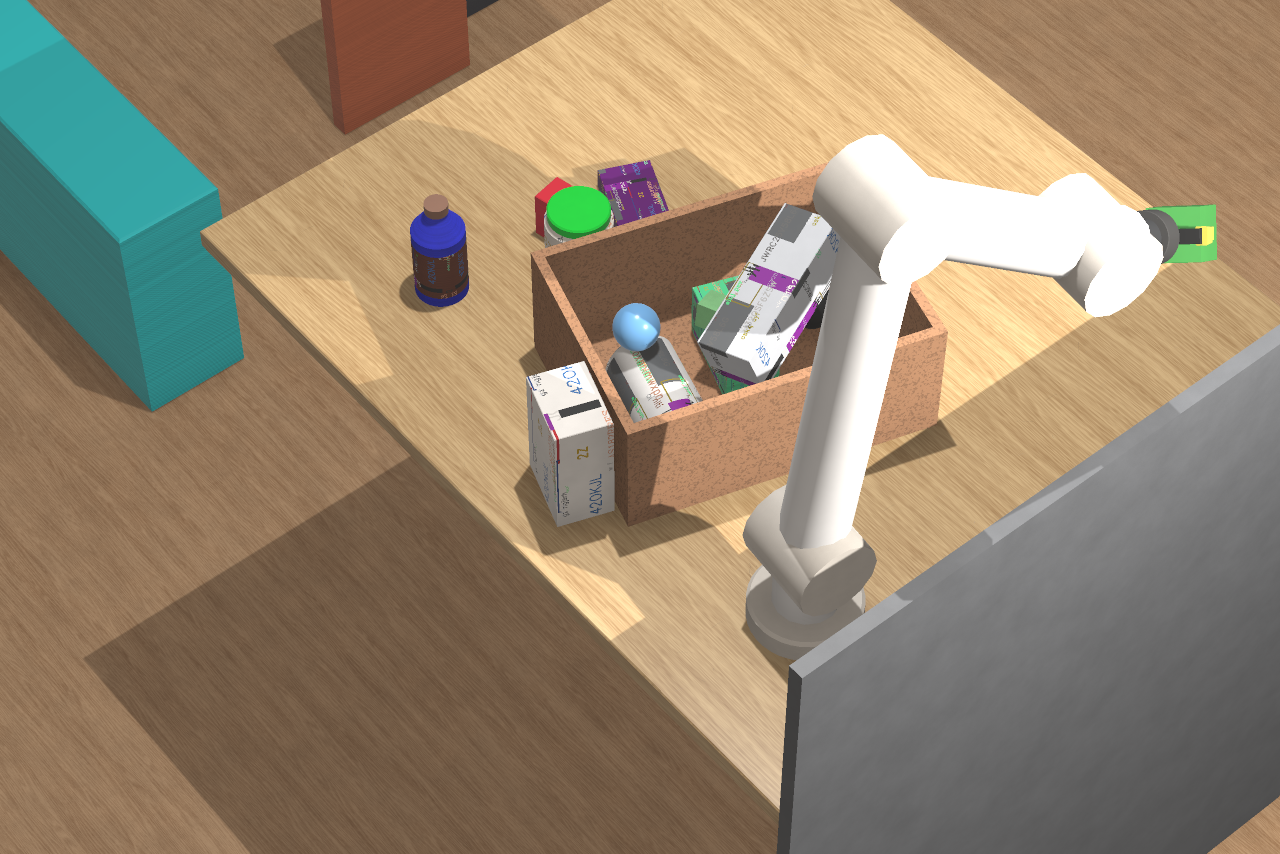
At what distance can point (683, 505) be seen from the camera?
11.654 ft

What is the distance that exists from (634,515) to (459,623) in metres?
1.09

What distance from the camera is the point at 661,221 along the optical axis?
11.861ft

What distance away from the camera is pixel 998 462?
360.1cm

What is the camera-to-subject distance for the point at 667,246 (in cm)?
365.4

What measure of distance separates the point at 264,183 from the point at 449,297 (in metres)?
1.48

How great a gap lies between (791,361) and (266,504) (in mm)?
1284

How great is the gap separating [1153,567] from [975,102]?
78.1 centimetres

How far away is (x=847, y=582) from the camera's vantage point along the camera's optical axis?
3.35 meters

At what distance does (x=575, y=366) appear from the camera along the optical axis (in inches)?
137.14

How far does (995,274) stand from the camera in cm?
379.0

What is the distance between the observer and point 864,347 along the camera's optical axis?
307.9 centimetres

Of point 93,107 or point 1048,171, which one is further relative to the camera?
point 93,107

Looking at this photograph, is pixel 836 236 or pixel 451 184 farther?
pixel 451 184

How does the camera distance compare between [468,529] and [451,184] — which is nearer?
[451,184]

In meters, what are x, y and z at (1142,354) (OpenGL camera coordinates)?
(0.613, 0.088, -3.707)

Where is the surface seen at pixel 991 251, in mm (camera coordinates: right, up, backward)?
(351, 175, -3037)

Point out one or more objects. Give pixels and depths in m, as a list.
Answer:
- bottle (439, 254): 3.682 m
